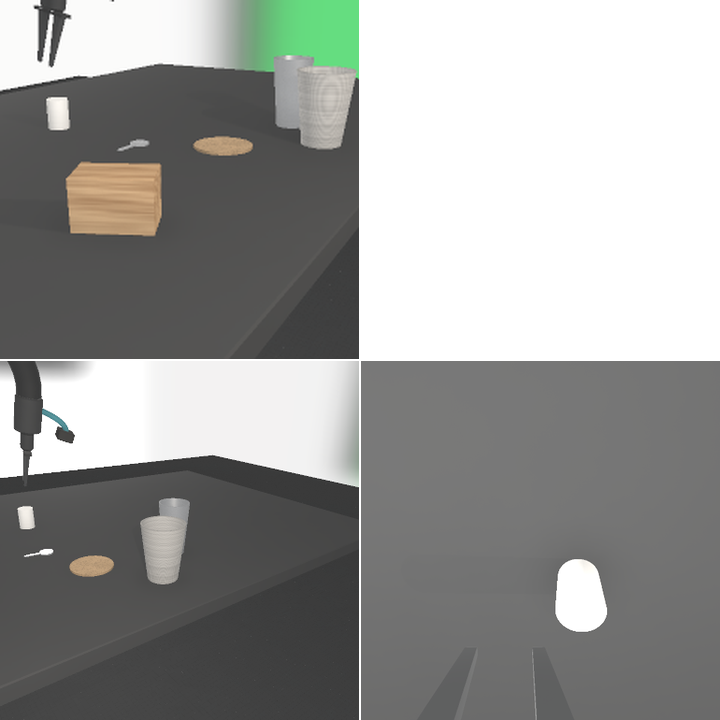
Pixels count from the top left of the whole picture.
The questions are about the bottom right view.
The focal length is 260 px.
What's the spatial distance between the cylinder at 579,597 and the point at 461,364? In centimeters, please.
The distance is about 18.4 centimeters.
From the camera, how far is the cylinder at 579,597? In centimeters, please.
Approximately 18.2 centimeters.
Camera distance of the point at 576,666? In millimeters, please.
Roughly 266 millimeters from the viewpoint.
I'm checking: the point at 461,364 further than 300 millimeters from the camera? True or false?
False
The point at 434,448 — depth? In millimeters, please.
Roughly 206 millimeters from the viewpoint.
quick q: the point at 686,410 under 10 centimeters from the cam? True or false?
False
